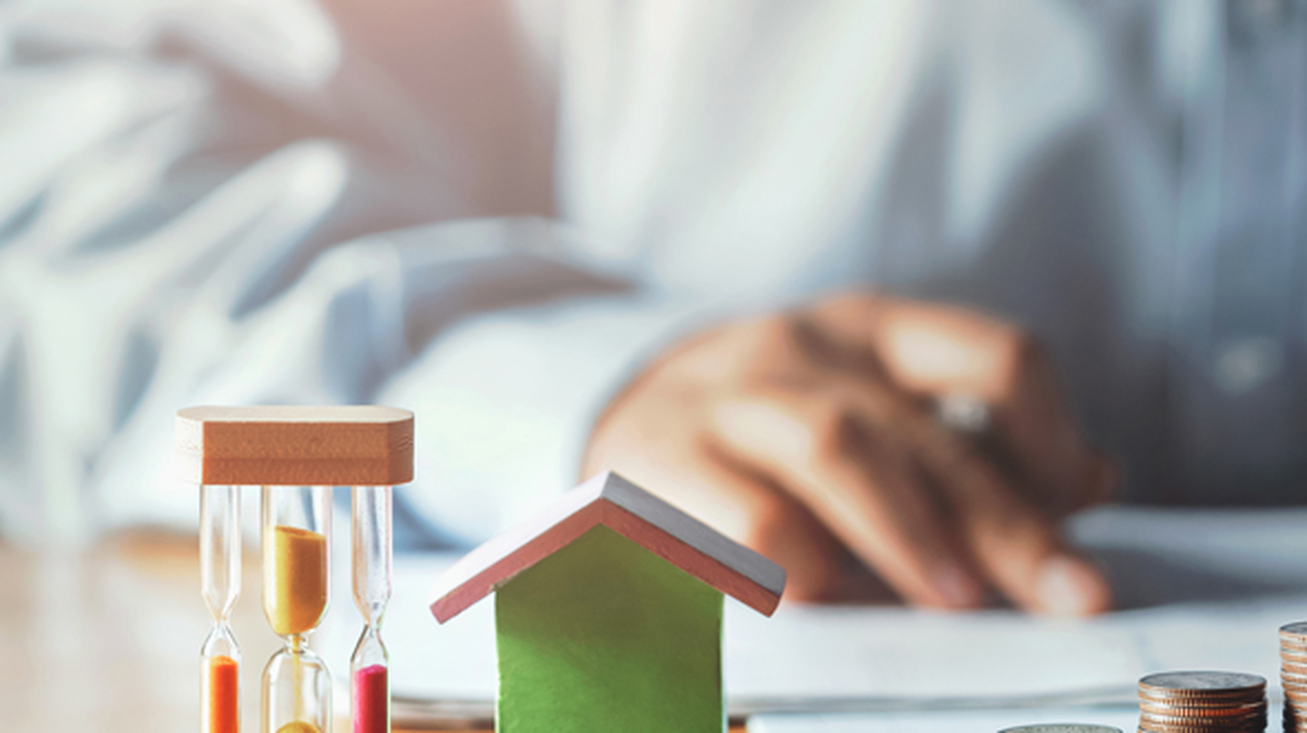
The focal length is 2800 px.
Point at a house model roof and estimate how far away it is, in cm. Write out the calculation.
Pixel: (623, 521)
Edges: (433, 587), (783, 570)
Size in pixels = √((783 − 433)² + (587 − 570)²) = 350 px
Physical size ≈ 6.8 cm
Depth = focal length × physical size ÷ size in pixels = 2800 × 6.8 ÷ 350 = 54.4 cm
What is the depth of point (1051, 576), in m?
0.799
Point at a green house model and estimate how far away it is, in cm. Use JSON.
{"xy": [610, 643], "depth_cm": 54.9}
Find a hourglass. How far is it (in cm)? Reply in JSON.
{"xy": [295, 618], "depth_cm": 52.8}
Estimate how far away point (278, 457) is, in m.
0.526
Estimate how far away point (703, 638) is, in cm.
54.8
